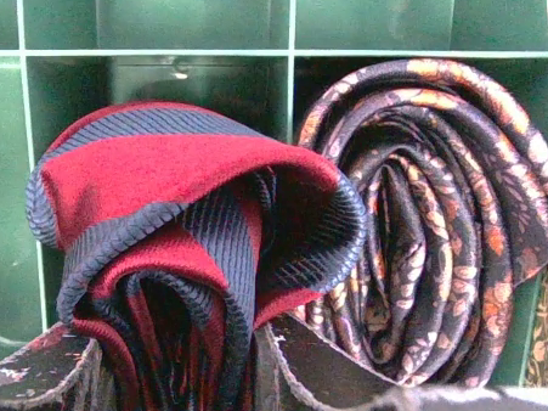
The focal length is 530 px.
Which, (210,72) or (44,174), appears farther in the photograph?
(210,72)

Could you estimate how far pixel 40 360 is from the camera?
0.076m

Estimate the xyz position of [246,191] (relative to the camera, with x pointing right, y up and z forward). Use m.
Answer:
(-0.006, 0.003, 0.108)

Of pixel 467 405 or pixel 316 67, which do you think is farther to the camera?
pixel 316 67

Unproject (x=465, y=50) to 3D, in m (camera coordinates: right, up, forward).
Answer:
(0.061, 0.050, 0.177)

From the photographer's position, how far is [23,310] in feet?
0.630

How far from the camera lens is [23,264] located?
188mm

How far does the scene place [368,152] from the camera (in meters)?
0.137

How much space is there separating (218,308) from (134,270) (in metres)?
0.017

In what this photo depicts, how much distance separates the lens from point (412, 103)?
0.434ft

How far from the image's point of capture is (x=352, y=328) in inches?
5.80

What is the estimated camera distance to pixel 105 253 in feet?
0.288

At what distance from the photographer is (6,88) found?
0.173 meters

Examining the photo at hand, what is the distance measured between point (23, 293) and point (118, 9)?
11.1 centimetres

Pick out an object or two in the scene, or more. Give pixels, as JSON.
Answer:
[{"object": "rolled brown patterned tie", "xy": [430, 212]}]

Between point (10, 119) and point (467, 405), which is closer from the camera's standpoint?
point (467, 405)

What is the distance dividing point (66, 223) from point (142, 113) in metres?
0.029

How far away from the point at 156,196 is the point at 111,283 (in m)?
0.017
